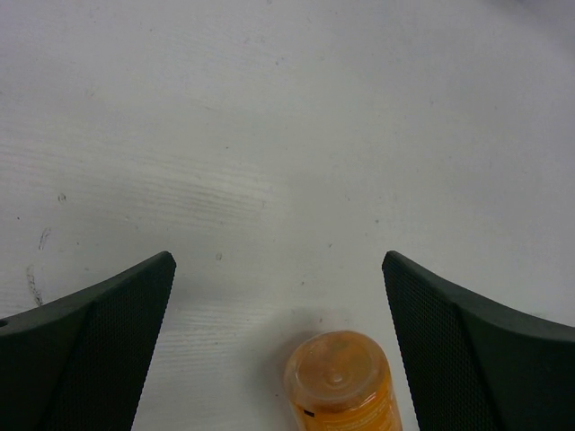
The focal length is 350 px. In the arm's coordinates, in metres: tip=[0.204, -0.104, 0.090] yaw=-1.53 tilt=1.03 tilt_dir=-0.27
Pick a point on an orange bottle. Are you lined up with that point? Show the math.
Orange bottle: at (338, 376)
Where the gripper would land if lowered straight down: (219, 269)
Gap right in the image: about 0.060 m
Gap up in the image: about -0.061 m
Image right, in the arm's axes = (cos(yaw), sin(yaw)) = (cos(-1.53), sin(-1.53)) = (0.041, -0.999)
Image up, in the arm's axes = (-sin(yaw), cos(yaw)) = (0.999, 0.041)
Move = gap right * image right + gap up * image up = 0.060 * (0.041, -0.999) + (-0.061) * (0.999, 0.041) = (-0.058, -0.062) m
Goal = tip + move = (0.204, -0.104) + (-0.058, -0.062) = (0.146, -0.166) m
Distance to move = sqrt((-0.058)^2 + (-0.062)^2) = 0.085 m
Lined up (within 0.02 m)? 0.085 >= 0.02, so no
